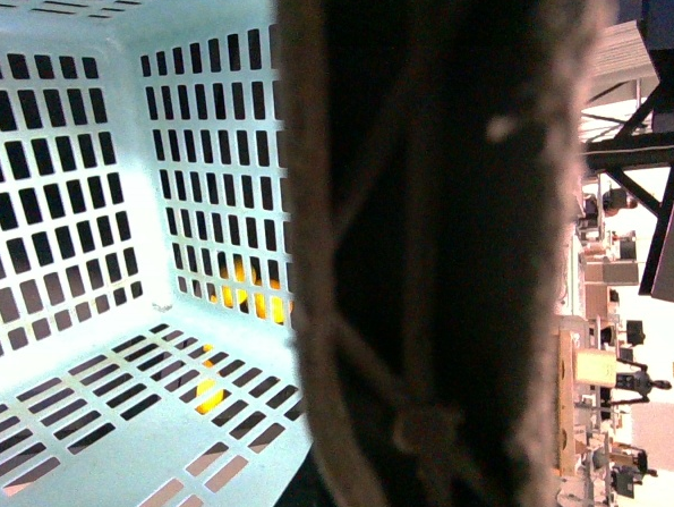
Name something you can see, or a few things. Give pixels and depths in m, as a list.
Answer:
- basket (83, 486): 0.053 m

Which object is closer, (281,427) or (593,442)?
(593,442)

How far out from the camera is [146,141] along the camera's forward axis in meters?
0.306

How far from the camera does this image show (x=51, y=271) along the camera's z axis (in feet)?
0.885

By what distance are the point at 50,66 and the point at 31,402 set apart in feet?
0.608

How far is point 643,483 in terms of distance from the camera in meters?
0.074

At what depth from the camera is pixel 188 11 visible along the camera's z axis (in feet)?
0.777

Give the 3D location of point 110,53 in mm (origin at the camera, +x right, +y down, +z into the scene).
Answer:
(-133, -117, 268)

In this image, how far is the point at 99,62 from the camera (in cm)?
26.5

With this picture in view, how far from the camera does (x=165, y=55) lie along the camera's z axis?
0.260 meters

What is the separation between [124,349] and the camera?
1.081 feet

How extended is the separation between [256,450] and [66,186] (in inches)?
7.66

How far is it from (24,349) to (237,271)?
0.421ft

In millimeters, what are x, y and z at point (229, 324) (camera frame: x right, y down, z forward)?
(-74, 49, 310)

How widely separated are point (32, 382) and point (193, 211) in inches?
5.33

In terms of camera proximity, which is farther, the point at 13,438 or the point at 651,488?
the point at 13,438

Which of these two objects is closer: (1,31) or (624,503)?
(624,503)

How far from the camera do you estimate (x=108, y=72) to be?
27.7cm
